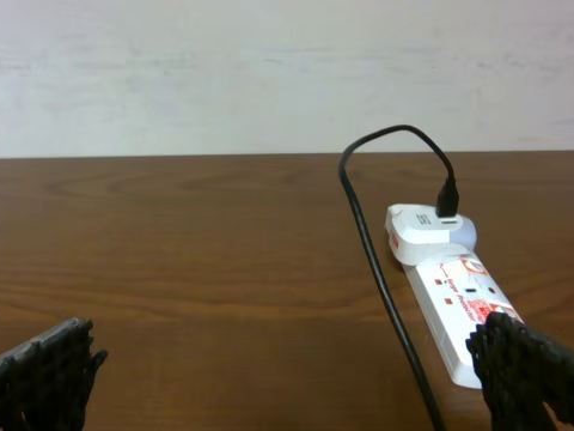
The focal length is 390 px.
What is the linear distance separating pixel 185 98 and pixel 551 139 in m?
0.562

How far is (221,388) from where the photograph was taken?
0.882ft

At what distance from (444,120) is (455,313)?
383 mm

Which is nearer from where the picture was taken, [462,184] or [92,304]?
[92,304]

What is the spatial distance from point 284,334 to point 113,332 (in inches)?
5.55

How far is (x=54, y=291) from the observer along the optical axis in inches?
14.06

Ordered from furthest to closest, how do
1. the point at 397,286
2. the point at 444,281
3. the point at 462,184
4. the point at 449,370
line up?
the point at 462,184 > the point at 397,286 > the point at 444,281 > the point at 449,370

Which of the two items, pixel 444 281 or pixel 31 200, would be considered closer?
pixel 444 281

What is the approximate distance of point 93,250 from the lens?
41.1cm

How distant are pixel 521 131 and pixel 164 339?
1.934 ft

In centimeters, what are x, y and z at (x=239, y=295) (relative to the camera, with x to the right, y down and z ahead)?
(-4.3, 7.1, 34.7)

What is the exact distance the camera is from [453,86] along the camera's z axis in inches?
22.23

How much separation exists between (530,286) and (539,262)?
43 millimetres

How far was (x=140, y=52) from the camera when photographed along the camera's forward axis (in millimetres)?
526

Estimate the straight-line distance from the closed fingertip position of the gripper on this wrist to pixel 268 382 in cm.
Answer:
19.6

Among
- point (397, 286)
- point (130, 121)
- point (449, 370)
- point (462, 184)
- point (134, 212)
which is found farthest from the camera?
point (130, 121)

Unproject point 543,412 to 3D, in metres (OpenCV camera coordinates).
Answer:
(0.046, 0.035, 0.070)

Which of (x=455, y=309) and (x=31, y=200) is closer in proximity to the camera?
(x=455, y=309)

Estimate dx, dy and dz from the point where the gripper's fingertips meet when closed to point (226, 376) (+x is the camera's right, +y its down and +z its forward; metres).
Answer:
(-0.040, 0.081, 0.182)

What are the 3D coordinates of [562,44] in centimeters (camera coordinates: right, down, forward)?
(37.7, -23.3, 53.7)

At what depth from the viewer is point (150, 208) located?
1.579 feet

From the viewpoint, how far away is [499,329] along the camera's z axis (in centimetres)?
8.5

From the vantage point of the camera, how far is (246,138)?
596mm

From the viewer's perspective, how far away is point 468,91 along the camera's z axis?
568 millimetres

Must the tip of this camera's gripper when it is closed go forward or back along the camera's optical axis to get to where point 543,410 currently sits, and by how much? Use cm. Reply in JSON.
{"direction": "back", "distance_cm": 2.5}

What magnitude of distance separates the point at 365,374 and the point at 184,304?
162mm

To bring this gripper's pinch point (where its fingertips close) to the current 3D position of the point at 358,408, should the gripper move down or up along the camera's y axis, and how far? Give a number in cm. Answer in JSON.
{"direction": "down", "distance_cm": 9.2}
